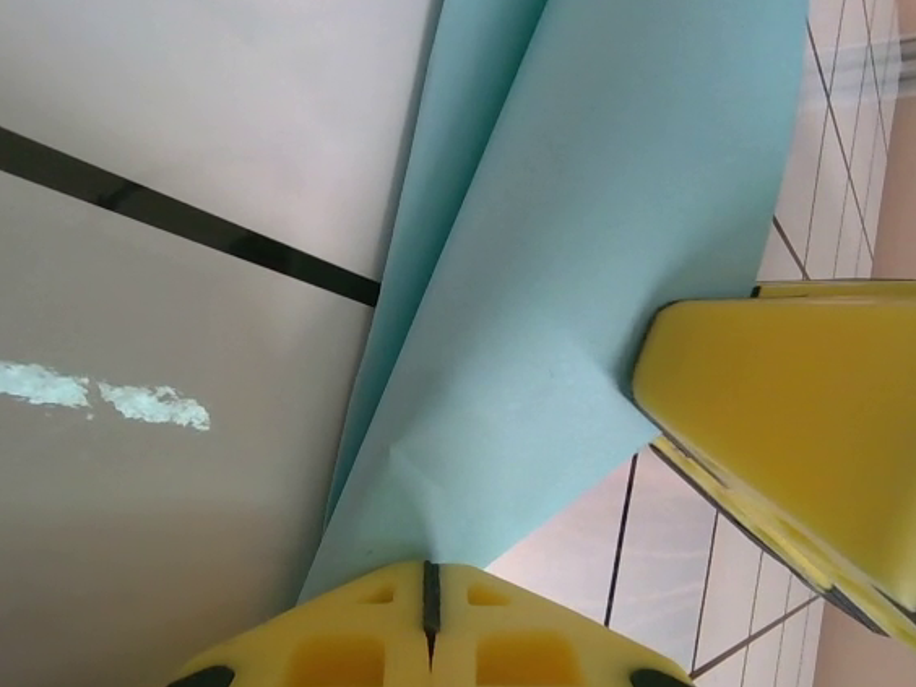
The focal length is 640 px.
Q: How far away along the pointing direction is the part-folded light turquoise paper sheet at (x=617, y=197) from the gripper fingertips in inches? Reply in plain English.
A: Roughly 1.0 inches.
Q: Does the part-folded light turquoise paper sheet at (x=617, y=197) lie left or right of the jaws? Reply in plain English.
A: Looks like right.
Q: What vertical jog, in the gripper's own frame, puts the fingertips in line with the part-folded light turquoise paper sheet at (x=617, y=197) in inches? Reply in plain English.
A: The part-folded light turquoise paper sheet at (x=617, y=197) is 2.1 inches up.
